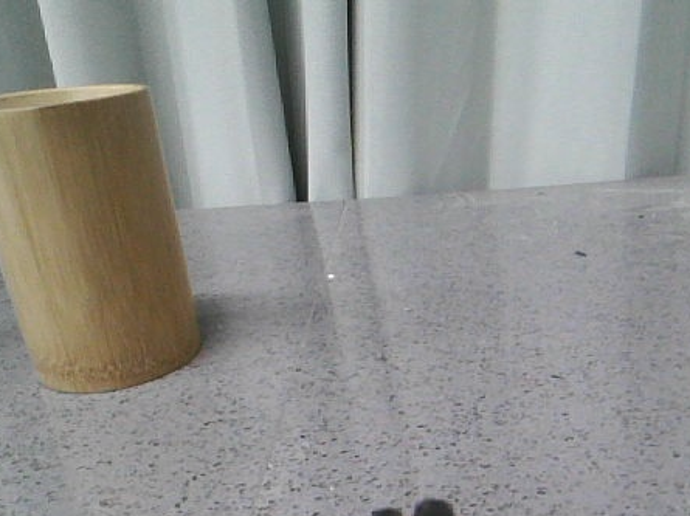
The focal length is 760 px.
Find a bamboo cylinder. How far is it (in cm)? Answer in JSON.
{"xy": [78, 233], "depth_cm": 32.4}
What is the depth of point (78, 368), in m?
0.351
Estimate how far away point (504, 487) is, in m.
0.270
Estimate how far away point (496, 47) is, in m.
0.653
